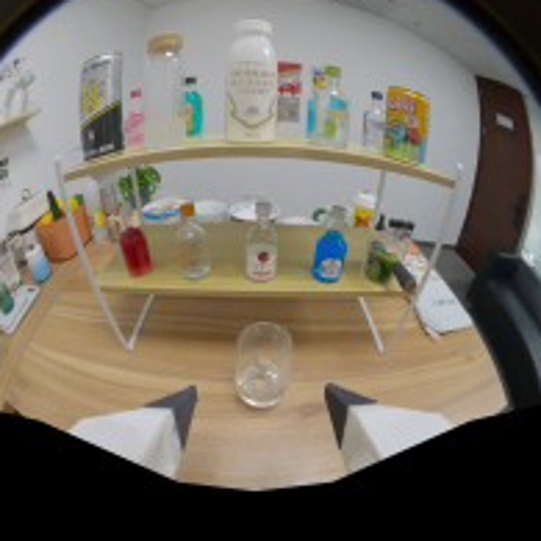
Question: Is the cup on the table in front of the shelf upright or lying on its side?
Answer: The cup is standing upright.

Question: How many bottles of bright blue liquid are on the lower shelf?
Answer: There is one bottle of bright blue liquid on the lower shelf.

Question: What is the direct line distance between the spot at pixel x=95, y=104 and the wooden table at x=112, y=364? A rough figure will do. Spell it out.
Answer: Forty-one centimetres

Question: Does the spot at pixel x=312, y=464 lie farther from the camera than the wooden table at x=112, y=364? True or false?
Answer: False

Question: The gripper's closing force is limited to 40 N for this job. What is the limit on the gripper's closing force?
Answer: The closing force is limited to 40 N.

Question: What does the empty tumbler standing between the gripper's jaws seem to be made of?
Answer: Clear glass or clear plastic

